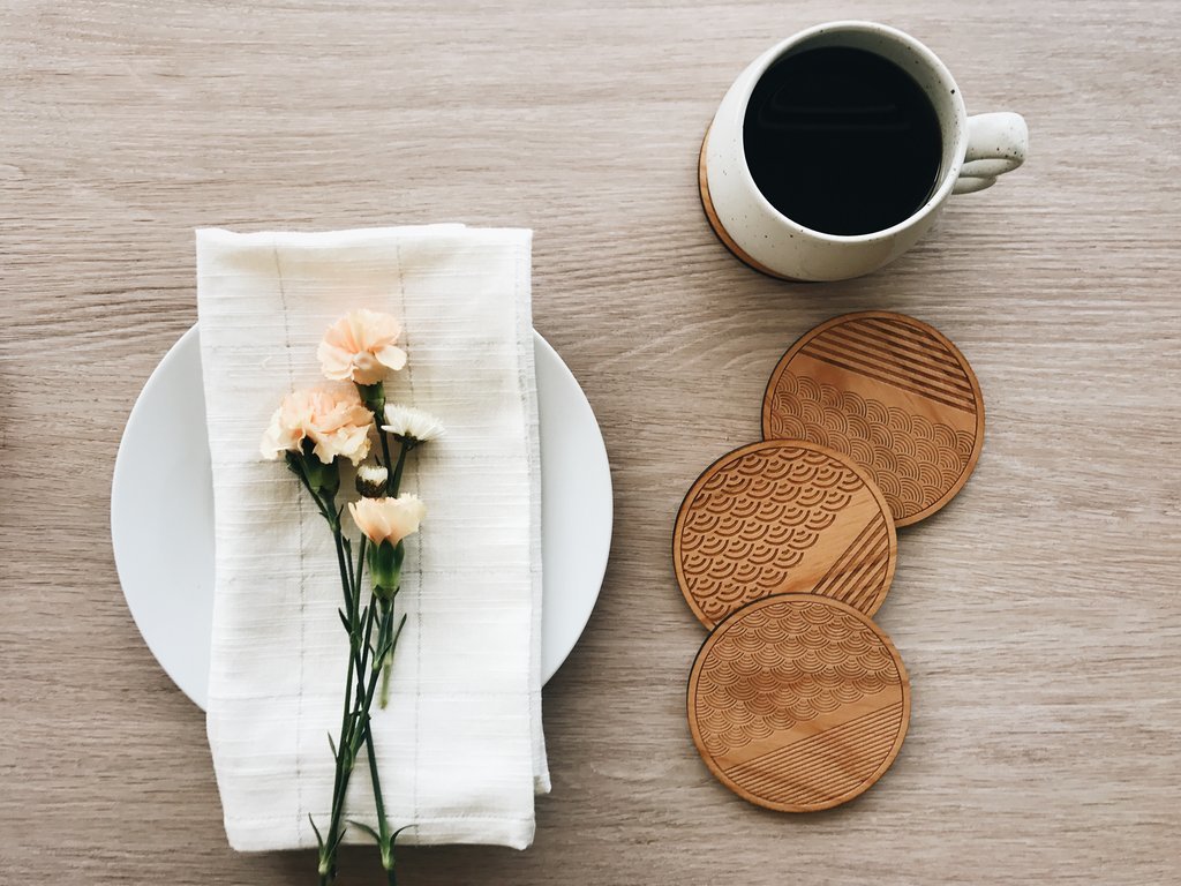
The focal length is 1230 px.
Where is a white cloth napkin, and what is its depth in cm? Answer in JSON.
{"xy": [448, 564], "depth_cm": 50.9}
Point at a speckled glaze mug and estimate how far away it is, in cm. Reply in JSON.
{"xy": [862, 250], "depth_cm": 48.0}
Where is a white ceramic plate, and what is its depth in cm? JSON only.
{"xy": [186, 513], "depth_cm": 51.1}
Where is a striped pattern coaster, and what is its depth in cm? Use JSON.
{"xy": [797, 703], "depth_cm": 54.6}
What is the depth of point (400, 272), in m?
0.499
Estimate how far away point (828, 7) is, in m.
0.559
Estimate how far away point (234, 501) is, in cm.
49.8
